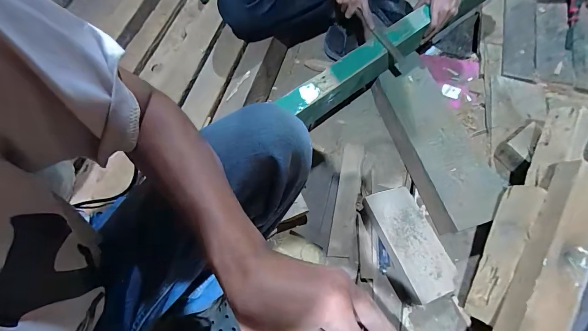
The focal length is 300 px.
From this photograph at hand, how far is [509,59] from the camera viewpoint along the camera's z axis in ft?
3.099

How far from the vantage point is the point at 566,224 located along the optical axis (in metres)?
0.545

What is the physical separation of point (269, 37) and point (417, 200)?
596 millimetres

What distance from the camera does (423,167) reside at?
28.83 inches

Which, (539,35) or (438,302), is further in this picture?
(539,35)

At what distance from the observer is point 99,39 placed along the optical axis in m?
0.237

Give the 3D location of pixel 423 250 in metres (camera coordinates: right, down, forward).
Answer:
(0.284, 0.186, 0.654)

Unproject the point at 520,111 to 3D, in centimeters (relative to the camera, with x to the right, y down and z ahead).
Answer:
(63.7, -15.0, 85.1)

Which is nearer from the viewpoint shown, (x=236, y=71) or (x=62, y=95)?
(x=62, y=95)

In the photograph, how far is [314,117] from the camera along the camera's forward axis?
75.6 cm

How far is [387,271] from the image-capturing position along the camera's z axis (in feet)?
2.231

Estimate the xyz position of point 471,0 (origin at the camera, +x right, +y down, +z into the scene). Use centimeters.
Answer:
(51.2, -47.8, 87.8)

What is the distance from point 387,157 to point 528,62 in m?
0.566

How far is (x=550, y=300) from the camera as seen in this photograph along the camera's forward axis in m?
0.516

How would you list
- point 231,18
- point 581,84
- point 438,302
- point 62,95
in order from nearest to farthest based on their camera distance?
point 62,95, point 438,302, point 231,18, point 581,84

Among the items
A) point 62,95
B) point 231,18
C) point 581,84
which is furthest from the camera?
point 581,84

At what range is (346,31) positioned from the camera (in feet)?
2.934

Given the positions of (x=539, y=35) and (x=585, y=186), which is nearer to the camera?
(x=585, y=186)

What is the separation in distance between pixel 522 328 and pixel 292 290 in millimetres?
523

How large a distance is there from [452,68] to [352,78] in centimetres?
42.6

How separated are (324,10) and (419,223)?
0.628 m

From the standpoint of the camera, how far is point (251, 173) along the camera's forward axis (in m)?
0.292

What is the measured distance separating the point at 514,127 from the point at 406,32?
400 mm
